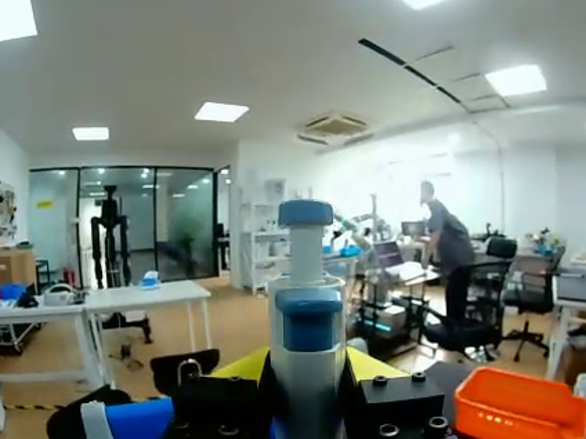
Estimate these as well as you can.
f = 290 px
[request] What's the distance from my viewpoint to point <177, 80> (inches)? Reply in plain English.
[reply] Looking through the camera, point <177, 80> is about 104.2 inches away.
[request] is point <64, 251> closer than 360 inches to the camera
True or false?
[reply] true
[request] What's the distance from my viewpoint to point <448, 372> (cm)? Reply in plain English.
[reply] Relative to the camera, point <448, 372> sits at a depth of 63.0 centimeters.
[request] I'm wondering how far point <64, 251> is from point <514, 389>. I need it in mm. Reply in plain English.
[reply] Point <514, 389> and point <64, 251> are 6179 millimeters apart.
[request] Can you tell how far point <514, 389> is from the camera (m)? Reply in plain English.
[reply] From where the picture was taken, point <514, 389> is about 0.402 meters away.
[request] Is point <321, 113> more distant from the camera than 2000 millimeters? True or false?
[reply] true
